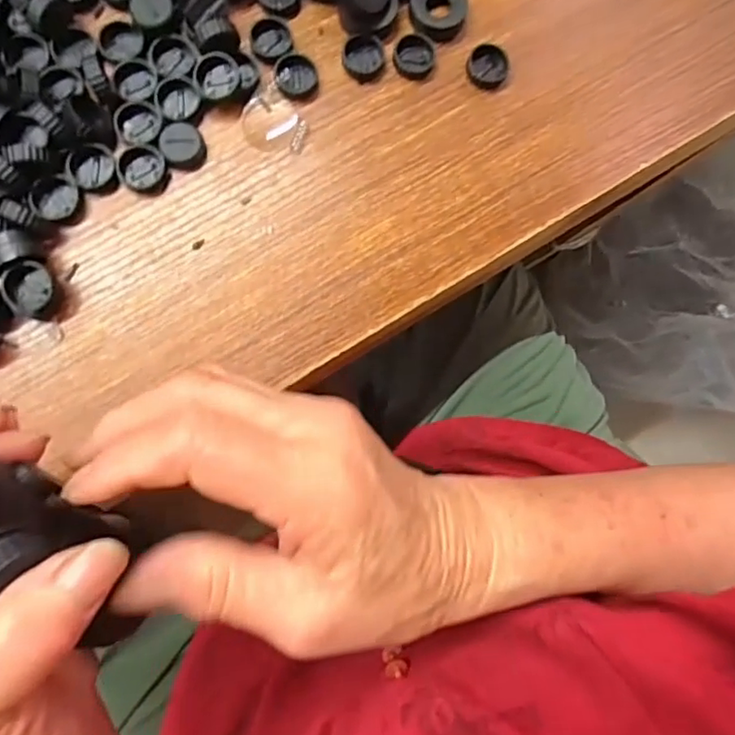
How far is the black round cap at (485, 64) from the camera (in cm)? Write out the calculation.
Edges: (488, 43), (488, 91)
Actual span: about 2.5 cm
Apparent span = 91 - 43 = 48 px
Focal length: about 590 px
Distance = focal length * actual span / apparent span = 590 * 2.5 / 48 = 30.7 cm
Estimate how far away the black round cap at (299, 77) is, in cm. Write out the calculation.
Edges: (297, 53), (297, 101)
Actual span: about 2.4 cm
Apparent span = 101 - 53 = 48 px
Distance = focal length * actual span / apparent span = 590 * 2.4 / 48 = 29.5 cm
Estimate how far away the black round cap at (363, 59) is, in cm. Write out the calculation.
Edges: (363, 35), (363, 83)
Actual span: about 2.5 cm
Apparent span = 83 - 35 = 48 px
Distance = focal length * actual span / apparent span = 590 * 2.5 / 48 = 30.7 cm
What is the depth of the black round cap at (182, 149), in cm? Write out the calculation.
Edges: (183, 122), (183, 171)
Actual span: about 2.4 cm
Apparent span = 171 - 122 = 49 px
Distance = focal length * actual span / apparent span = 590 * 2.4 / 49 = 28.9 cm
